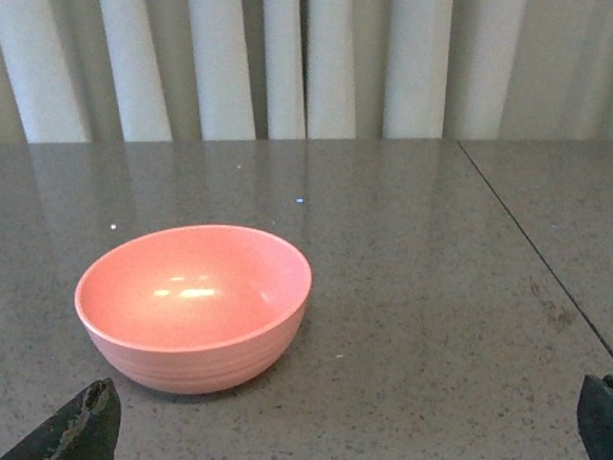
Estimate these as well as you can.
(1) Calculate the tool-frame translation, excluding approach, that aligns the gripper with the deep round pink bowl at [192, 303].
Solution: It's 7 cm left and 15 cm down in the gripper's frame.
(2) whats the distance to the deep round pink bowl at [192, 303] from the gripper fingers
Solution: About 30 cm from the deep round pink bowl.
